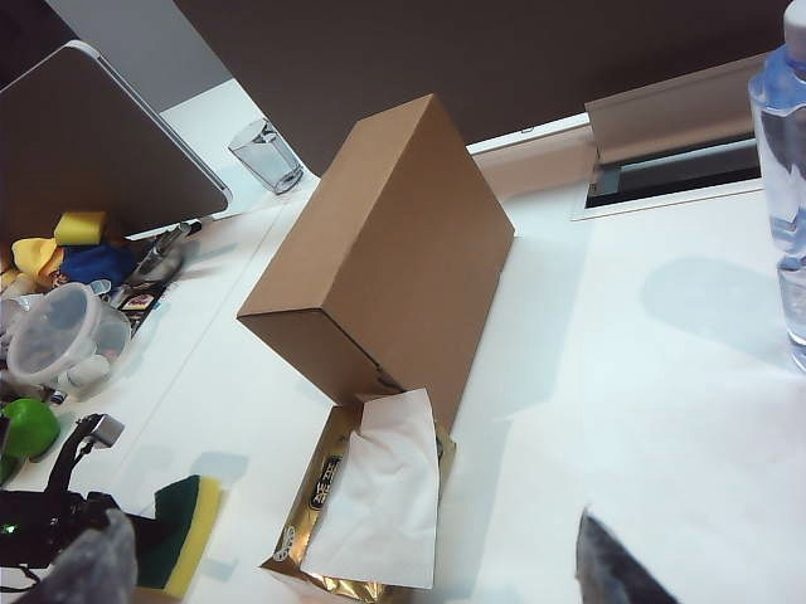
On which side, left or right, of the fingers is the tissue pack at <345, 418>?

That's left.

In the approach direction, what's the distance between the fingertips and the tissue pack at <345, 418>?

Estimated 279 mm.

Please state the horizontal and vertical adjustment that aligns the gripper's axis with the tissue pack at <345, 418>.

You'd move 49 mm left and 239 mm down.

